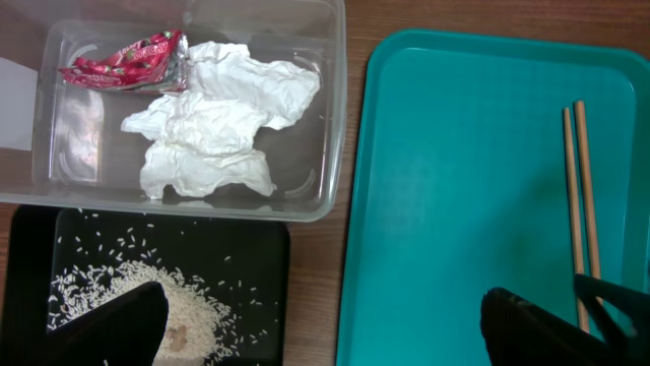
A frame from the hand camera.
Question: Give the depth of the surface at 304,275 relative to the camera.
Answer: 0.349 meters.

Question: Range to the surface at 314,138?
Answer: 0.350 meters.

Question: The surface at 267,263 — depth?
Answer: 0.347 meters.

